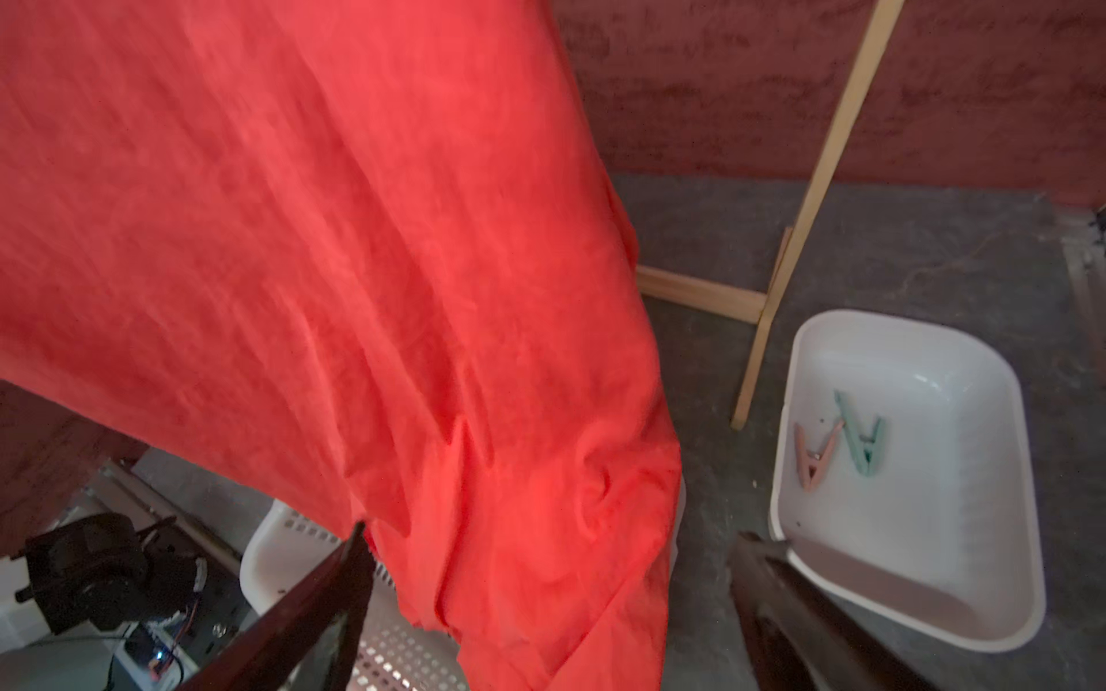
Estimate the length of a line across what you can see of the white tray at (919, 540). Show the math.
Physical size ≈ 24.5 cm
Edges: (899, 622), (937, 326)
Size in the image = √((937 - 899)² + (622 - 326)²) = 298 px
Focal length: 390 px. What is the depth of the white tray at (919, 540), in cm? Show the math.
Distance = focal length · physical size / size in the image = 390 · 24.5 / 298 = 32.1 cm
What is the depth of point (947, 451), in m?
0.360
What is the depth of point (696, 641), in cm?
34.0
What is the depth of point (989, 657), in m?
0.299
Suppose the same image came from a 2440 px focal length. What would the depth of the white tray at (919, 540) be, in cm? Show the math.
Distance = focal length · physical size / size in the image = 2440 · 24.5 / 298 = 200.6 cm
